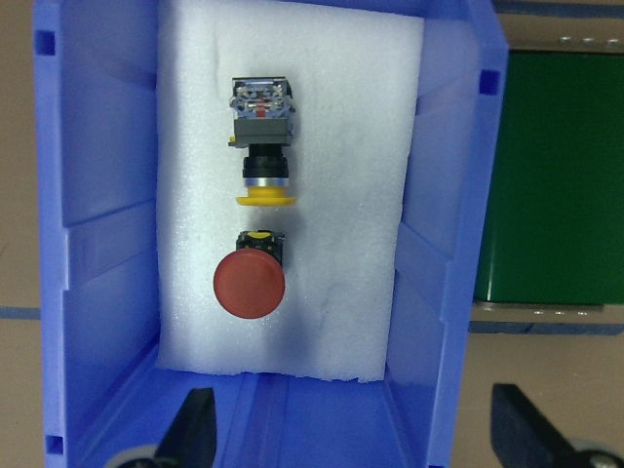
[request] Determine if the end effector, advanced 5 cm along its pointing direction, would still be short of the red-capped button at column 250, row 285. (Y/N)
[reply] Y
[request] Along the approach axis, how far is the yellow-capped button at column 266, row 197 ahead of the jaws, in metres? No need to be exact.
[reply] 0.13 m
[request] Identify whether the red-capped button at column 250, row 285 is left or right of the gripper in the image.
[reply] Left
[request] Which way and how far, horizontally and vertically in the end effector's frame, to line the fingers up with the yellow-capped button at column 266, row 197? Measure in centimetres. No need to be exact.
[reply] 4 cm to the left and 7 cm up
